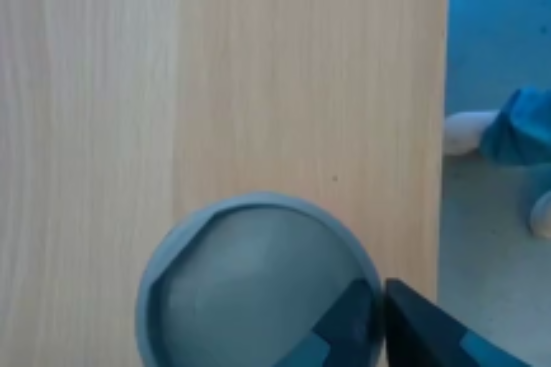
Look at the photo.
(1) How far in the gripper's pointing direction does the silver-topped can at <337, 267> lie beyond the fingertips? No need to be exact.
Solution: 7 mm
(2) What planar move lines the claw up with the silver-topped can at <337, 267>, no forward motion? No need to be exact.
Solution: Left by 9 mm, up by 5 mm
